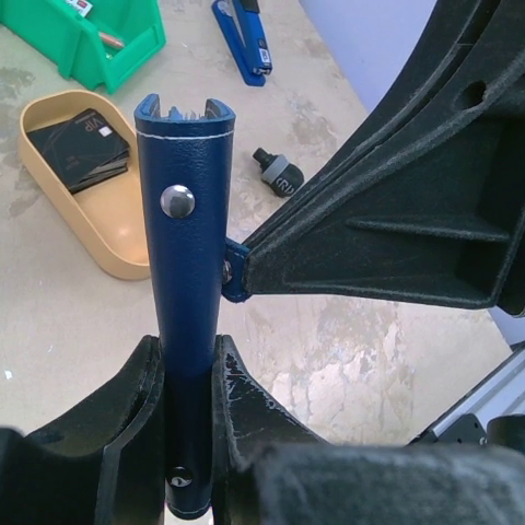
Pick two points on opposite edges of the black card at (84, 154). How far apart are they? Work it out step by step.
True size ≈ 6.6 cm
Edges: (69, 120), (97, 183)
Size in pixels = √((97 − 69)² + (183 − 120)²) = 69 px
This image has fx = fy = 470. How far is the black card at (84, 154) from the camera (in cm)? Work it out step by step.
Distance from the camera = focal length × true size ÷ size in pixels = 470 × 6.6 ÷ 69 = 45.0 cm
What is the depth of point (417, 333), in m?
0.596
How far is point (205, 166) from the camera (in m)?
0.090
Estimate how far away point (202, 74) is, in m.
0.609
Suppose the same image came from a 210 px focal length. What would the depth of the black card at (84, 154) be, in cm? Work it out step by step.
Distance from the camera = focal length × true size ÷ size in pixels = 210 × 6.6 ÷ 69 = 20.1 cm
